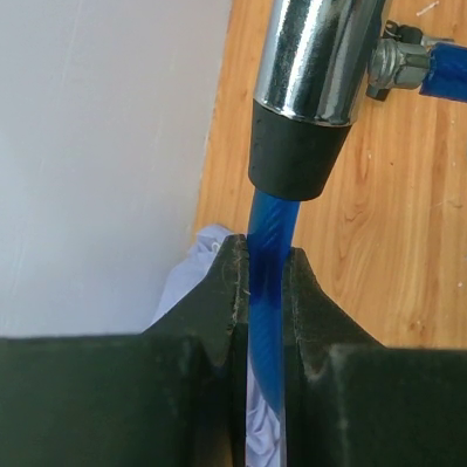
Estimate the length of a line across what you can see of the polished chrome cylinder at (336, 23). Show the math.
Actual size ≈ 2.2 cm
Opposite edges: (273, 8), (378, 34)
Size in pixels = √((378 − 273)² + (34 − 8)²) = 108 px
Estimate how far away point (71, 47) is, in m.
0.70
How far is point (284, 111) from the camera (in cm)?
10.8
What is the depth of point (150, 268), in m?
0.75
